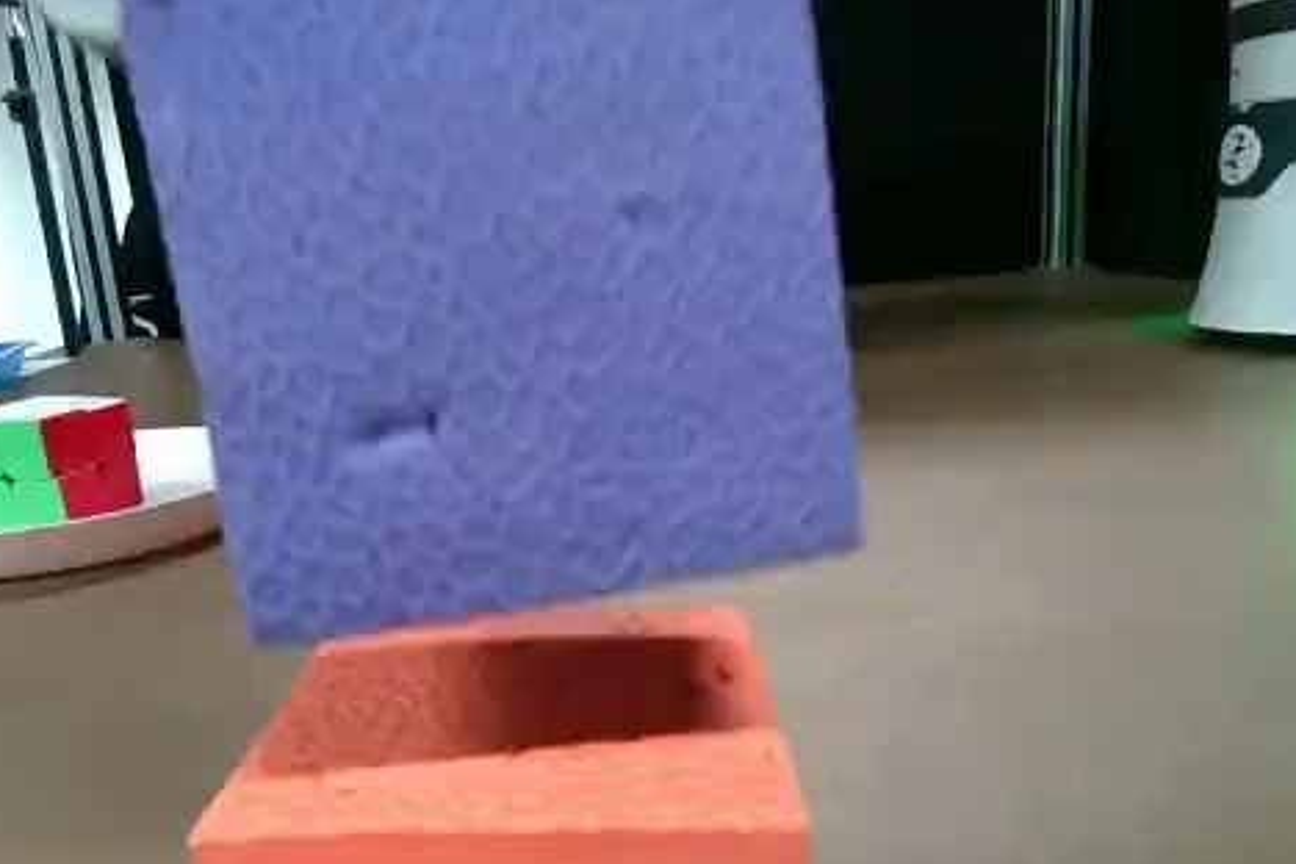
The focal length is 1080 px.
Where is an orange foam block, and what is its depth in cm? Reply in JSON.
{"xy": [505, 854], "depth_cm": 9.6}
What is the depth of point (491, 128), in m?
0.087
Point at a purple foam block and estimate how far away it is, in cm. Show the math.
Location: (494, 173)
Opposite edges: (185, 310), (830, 211)
Size in the image = √((830 − 185)² + (310 − 211)²) = 653 px
Physical size ≈ 5.4 cm
Depth = focal length × physical size ÷ size in the image = 1080 × 5.4 ÷ 653 = 8.9 cm
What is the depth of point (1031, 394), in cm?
60.0
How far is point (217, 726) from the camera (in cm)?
27.0
